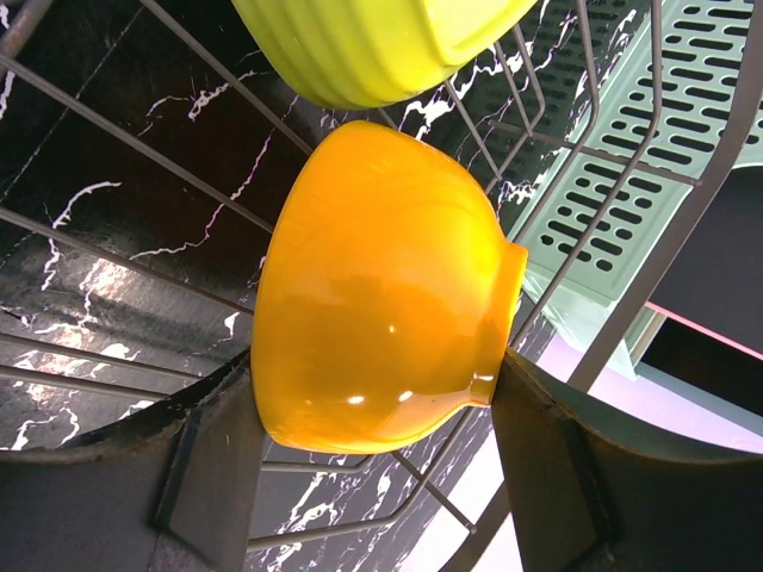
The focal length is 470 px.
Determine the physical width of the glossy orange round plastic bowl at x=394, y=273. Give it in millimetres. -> 65 millimetres
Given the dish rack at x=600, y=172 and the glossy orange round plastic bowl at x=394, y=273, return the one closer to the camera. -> Pretty sure it's the glossy orange round plastic bowl.
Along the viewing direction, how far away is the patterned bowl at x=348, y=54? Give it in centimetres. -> The depth is 11.9 centimetres.
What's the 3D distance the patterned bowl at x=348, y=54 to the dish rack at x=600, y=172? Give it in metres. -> Looks like 0.263 metres.
